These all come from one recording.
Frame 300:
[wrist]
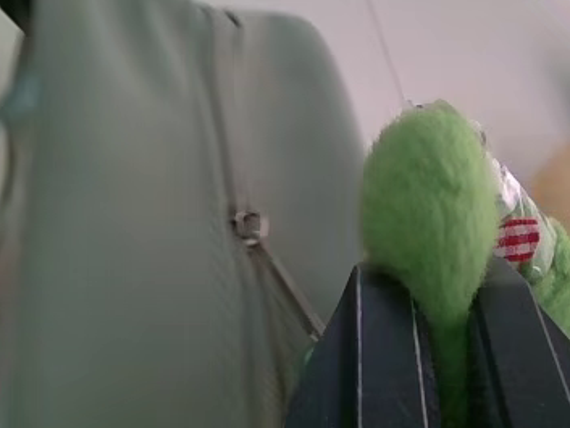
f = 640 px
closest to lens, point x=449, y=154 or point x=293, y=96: point x=449, y=154
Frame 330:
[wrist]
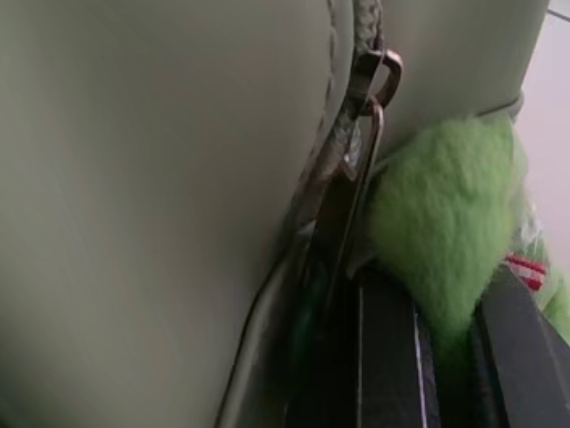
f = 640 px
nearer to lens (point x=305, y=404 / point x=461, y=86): point x=305, y=404
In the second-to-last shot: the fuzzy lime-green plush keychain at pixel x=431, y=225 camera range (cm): 7
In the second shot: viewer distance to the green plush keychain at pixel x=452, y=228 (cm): 7
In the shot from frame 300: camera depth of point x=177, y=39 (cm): 19
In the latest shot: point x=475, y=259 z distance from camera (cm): 7
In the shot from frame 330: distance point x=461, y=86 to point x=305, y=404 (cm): 5
